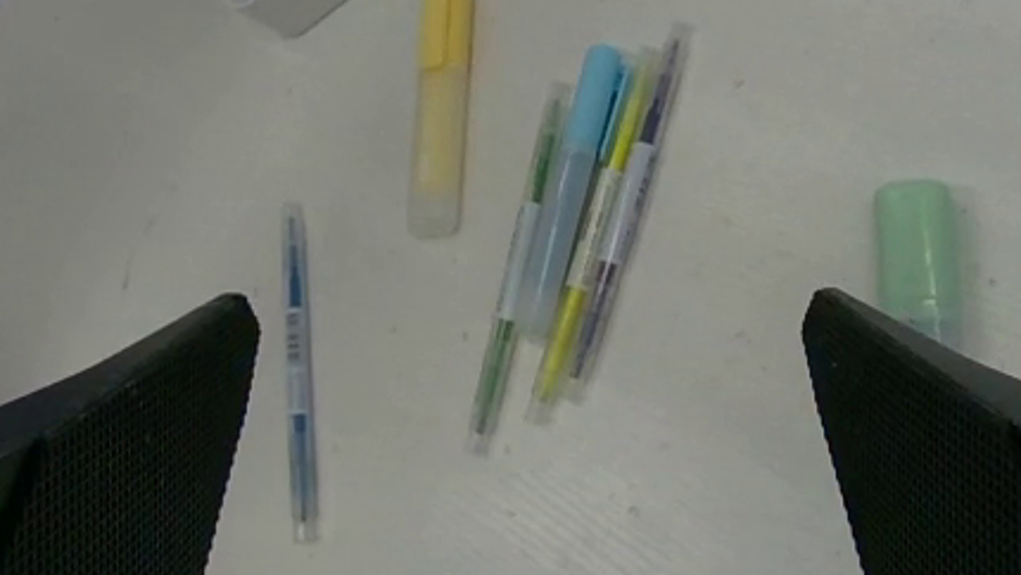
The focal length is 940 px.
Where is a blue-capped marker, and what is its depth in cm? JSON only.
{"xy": [563, 181], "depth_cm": 36.8}
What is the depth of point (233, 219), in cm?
46.7
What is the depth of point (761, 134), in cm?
34.7
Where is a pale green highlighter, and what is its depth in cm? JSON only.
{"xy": [922, 257], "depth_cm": 29.5}
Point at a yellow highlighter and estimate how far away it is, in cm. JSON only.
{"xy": [442, 141], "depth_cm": 40.7}
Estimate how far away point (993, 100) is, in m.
0.310
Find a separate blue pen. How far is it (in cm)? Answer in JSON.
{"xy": [300, 364], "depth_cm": 41.4}
